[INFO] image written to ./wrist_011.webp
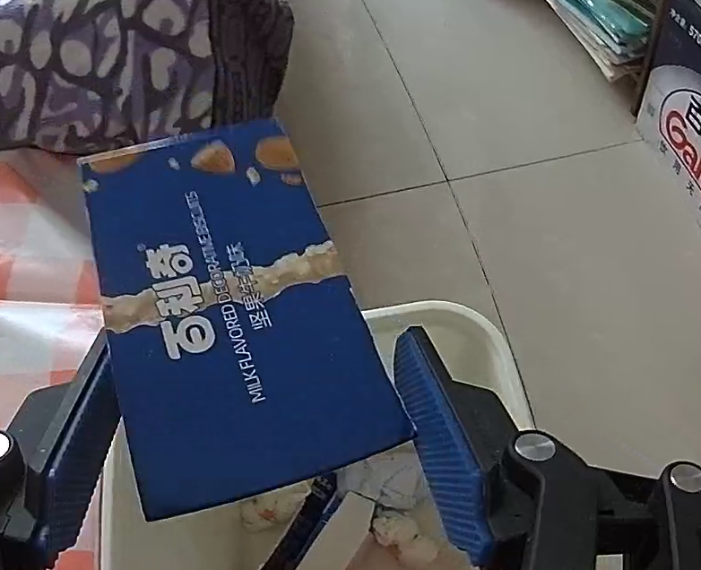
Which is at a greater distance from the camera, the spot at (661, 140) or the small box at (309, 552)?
The spot at (661, 140)
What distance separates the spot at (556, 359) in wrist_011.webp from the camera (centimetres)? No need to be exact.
57 centimeters
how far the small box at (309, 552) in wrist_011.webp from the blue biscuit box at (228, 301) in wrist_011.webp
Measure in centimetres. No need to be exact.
41 centimeters
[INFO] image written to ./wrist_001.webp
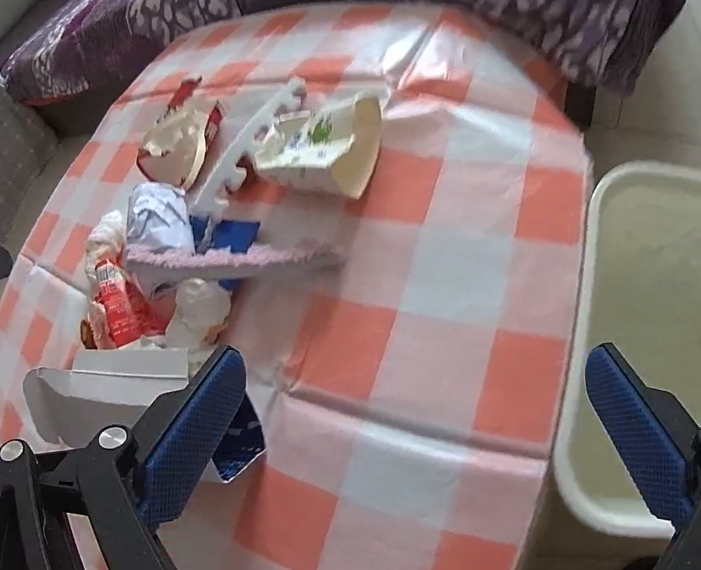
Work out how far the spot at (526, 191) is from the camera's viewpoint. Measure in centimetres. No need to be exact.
24 centimeters
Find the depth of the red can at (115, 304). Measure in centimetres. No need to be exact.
27 centimeters
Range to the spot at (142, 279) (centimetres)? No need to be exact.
26 centimeters
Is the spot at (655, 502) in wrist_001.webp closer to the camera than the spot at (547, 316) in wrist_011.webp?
Yes
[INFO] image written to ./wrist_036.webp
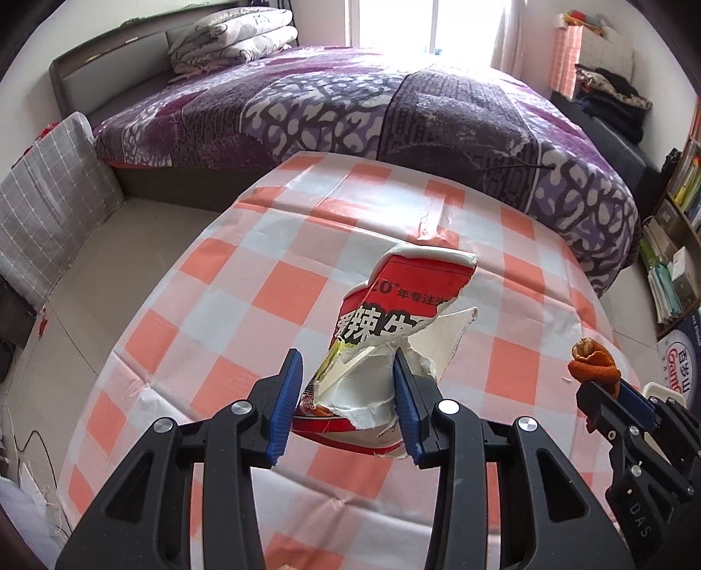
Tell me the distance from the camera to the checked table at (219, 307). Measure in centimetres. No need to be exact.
24 centimeters
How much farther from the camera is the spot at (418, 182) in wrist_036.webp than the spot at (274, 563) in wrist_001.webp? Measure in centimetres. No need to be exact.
15 centimeters
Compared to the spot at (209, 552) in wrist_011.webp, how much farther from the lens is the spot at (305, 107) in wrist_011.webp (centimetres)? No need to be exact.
42 centimeters
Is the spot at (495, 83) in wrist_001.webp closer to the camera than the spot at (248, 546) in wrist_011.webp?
Yes
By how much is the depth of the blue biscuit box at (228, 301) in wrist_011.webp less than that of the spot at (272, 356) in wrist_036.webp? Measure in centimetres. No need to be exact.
11 centimeters
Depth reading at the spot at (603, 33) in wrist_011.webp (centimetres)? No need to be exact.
68 centimeters
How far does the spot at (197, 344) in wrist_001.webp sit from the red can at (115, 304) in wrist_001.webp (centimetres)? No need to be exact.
8 centimeters
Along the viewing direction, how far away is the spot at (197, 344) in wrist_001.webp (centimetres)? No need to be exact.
25 centimeters
